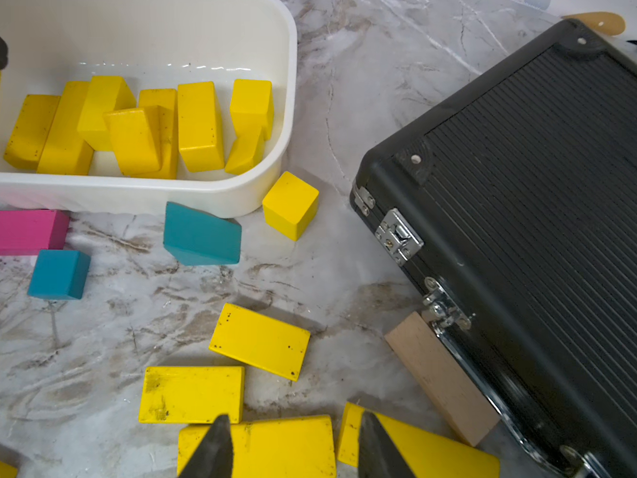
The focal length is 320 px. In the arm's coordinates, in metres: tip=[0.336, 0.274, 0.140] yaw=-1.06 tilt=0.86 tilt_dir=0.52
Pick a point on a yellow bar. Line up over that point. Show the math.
Yellow bar: pixel (281, 449)
Spot straight below the gripper: (300, 411)
Error right in the image ~ -0.012 m
Error up in the image ~ -0.019 m
Image right, in the arm's axes = (cos(yaw), sin(yaw)) = (cos(-1.06), sin(-1.06)) = (0.489, -0.872)
Image up, in the arm's axes = (-sin(yaw), cos(yaw)) = (0.872, 0.489)
Move = error right * image right + error up * image up = -0.012 * (0.489, -0.872) + (-0.019) * (0.872, 0.489) = (-0.022, 0.001) m
Target = tip + move = (0.336, 0.274) + (-0.022, 0.001) = (0.314, 0.275) m
Length of the move = sqrt((-0.022)**2 + 0.001**2) = 0.022 m
Already lined up (within 0.02 m)? 0.022 >= 0.02, so no
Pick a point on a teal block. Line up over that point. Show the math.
Teal block: pixel (202, 239)
Spot straight below the gripper: (300, 411)
Error right in the image ~ -0.067 m
Error up in the image ~ 0.099 m
Image right, in the arm's axes = (cos(yaw), sin(yaw)) = (cos(-1.06), sin(-1.06)) = (0.489, -0.872)
Image up, in the arm's axes = (-sin(yaw), cos(yaw)) = (0.872, 0.489)
Move = error right * image right + error up * image up = -0.067 * (0.489, -0.872) + 0.099 * (0.872, 0.489) = (0.054, 0.107) m
Target = tip + move = (0.336, 0.274) + (0.054, 0.107) = (0.390, 0.381) m
Length of the move = sqrt(0.054**2 + 0.107**2) = 0.120 m
Already lined up (within 0.02 m)? 0.120 >= 0.02, so no
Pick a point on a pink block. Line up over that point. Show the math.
Pink block: pixel (3, 231)
Spot straight below the gripper: (300, 411)
Error right in the image ~ -0.213 m
Error up in the image ~ 0.108 m
Image right, in the arm's axes = (cos(yaw), sin(yaw)) = (cos(-1.06), sin(-1.06)) = (0.489, -0.872)
Image up, in the arm's axes = (-sin(yaw), cos(yaw)) = (0.872, 0.489)
Move = error right * image right + error up * image up = -0.213 * (0.489, -0.872) + 0.108 * (0.872, 0.489) = (-0.010, 0.239) m
Target = tip + move = (0.336, 0.274) + (-0.010, 0.239) = (0.326, 0.513) m
Length of the move = sqrt((-0.010)**2 + 0.239**2) = 0.239 m
Already lined up (within 0.02 m)? 0.239 >= 0.02, so no
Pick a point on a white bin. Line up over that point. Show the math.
White bin: pixel (160, 33)
Spot straight below the gripper: (300, 411)
Error right in the image ~ -0.117 m
Error up in the image ~ 0.266 m
Image right, in the arm's axes = (cos(yaw), sin(yaw)) = (cos(-1.06), sin(-1.06)) = (0.489, -0.872)
Image up, in the arm's axes = (-sin(yaw), cos(yaw)) = (0.872, 0.489)
Move = error right * image right + error up * image up = -0.117 * (0.489, -0.872) + 0.266 * (0.872, 0.489) = (0.175, 0.232) m
Target = tip + move = (0.336, 0.274) + (0.175, 0.232) = (0.511, 0.506) m
Length of the move = sqrt(0.175**2 + 0.232**2) = 0.291 m
Already lined up (within 0.02 m)? 0.291 >= 0.02, so no
